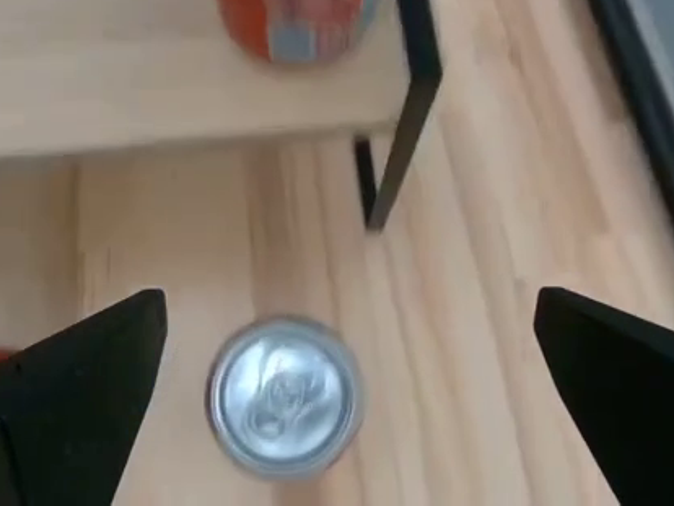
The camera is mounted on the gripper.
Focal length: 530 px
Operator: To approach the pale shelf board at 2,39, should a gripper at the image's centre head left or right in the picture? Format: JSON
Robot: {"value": "left"}
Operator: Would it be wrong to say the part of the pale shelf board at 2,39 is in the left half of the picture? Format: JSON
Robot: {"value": "no"}
